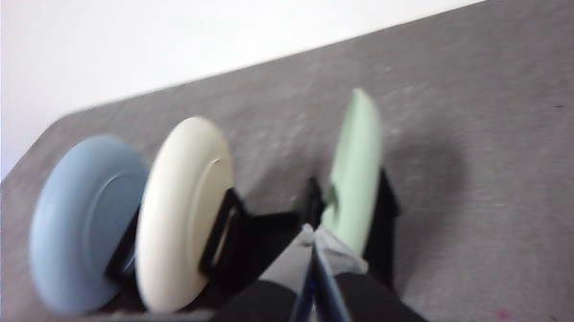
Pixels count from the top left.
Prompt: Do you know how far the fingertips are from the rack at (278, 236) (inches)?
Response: 15.2

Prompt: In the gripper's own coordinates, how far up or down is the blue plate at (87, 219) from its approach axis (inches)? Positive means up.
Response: -5.8

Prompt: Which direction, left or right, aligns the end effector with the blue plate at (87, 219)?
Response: left

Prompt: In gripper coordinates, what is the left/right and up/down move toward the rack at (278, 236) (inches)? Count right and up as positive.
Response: -1.6, -7.9

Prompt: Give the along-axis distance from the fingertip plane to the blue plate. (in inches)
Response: 10.8

